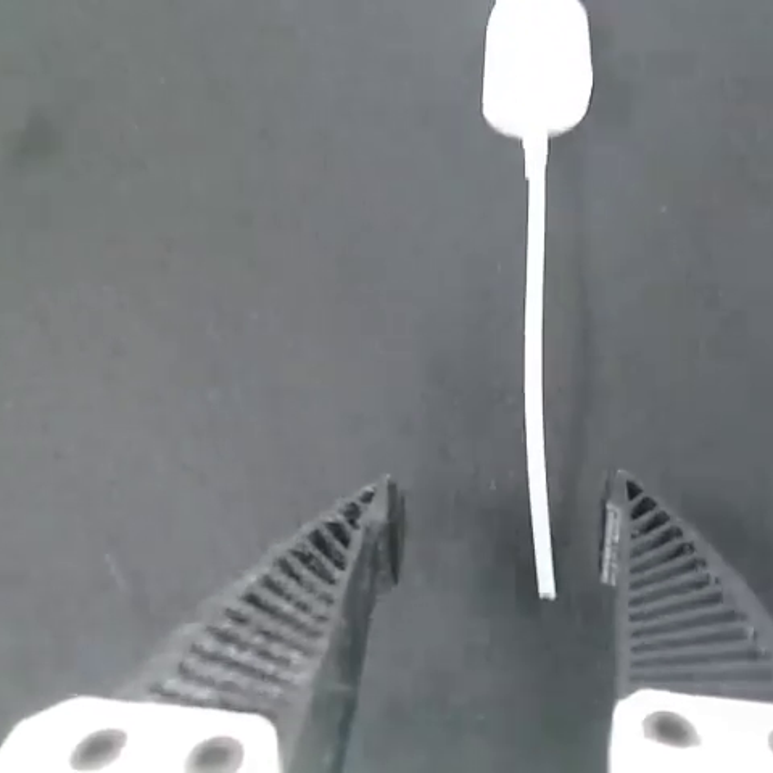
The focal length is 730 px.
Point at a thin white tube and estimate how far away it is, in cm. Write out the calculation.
Pixel: (537, 145)
Endpoints: (533, 137), (541, 596)
Span in the image = √((541 − 533)² + (596 − 137)²) = 459 px
Real span ≈ 9.4 cm
Distance from the camera = focal length × real span ÷ span in the image = 730 × 9.4 ÷ 459 = 14.9 cm
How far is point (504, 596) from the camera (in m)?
0.141
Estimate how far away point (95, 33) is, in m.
0.167
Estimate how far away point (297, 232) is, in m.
0.156
